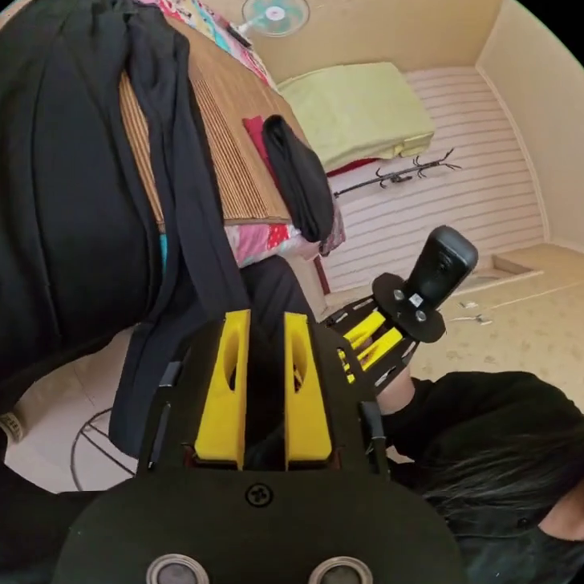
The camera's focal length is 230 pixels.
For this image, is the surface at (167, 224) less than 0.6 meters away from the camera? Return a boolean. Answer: True
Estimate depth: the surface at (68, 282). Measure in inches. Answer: Roughly 5.2 inches
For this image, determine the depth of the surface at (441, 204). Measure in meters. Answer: Roughly 2.355 meters
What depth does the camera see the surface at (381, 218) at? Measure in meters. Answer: Roughly 2.690 meters
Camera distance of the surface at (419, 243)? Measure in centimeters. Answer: Roughly 259.7 centimeters
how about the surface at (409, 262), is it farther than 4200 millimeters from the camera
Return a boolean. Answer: False
